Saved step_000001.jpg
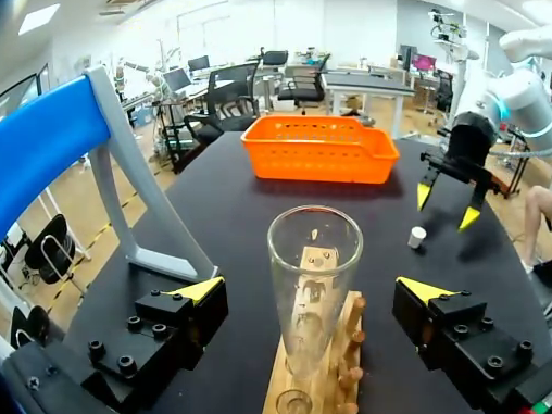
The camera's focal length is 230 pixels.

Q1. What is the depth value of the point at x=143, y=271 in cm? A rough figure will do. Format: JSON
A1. {"result_cm": 30}

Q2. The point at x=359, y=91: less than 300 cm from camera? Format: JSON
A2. {"result": true}

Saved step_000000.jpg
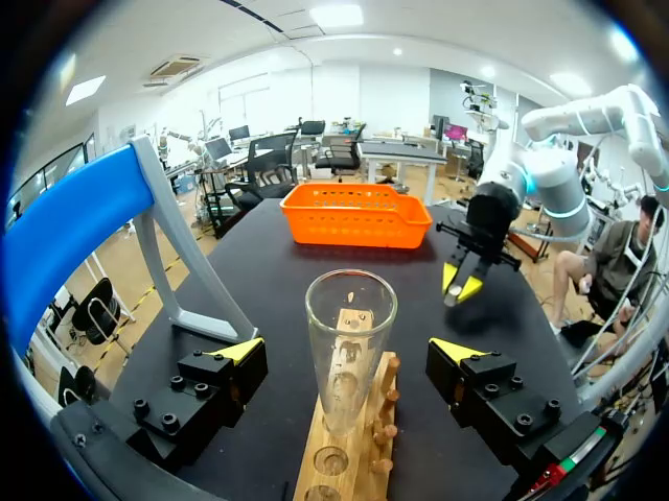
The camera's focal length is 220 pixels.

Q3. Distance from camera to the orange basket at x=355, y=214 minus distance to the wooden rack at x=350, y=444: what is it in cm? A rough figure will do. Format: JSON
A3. {"result_cm": 23}

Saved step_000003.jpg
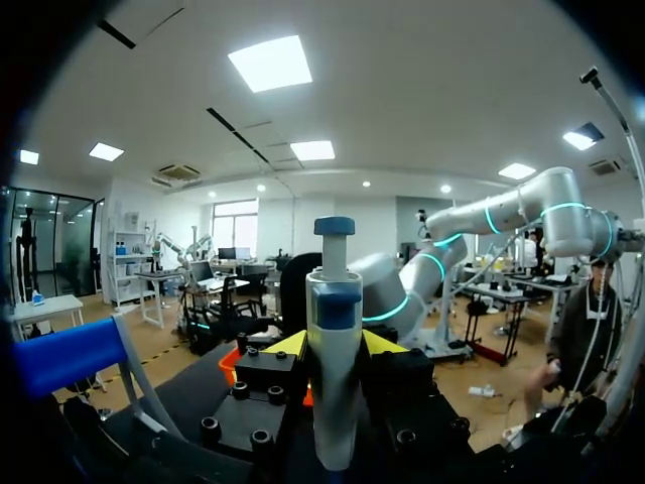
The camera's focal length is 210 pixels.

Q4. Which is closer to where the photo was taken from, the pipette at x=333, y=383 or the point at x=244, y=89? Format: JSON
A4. {"result": "pipette at x=333, y=383"}

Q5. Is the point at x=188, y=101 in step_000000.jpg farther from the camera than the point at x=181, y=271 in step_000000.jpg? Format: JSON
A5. {"result": true}

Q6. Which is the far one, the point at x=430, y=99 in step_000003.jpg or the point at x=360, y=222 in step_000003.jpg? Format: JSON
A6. {"result": "point at x=360, y=222 in step_000003.jpg"}

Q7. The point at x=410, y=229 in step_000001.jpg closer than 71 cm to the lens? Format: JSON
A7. {"result": true}

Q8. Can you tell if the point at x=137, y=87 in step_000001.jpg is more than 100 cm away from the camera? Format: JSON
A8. {"result": true}

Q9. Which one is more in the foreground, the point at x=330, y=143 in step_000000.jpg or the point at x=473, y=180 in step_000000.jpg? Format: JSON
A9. {"result": "point at x=330, y=143 in step_000000.jpg"}

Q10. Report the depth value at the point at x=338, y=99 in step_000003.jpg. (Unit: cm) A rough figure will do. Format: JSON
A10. {"result_cm": 178}

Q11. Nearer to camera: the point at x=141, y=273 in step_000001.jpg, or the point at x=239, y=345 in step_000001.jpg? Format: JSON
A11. {"result": "point at x=239, y=345 in step_000001.jpg"}

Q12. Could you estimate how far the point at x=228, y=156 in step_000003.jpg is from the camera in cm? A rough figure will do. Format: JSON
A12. {"result_cm": 293}

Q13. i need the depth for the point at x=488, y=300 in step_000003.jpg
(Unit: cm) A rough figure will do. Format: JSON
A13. {"result_cm": 330}

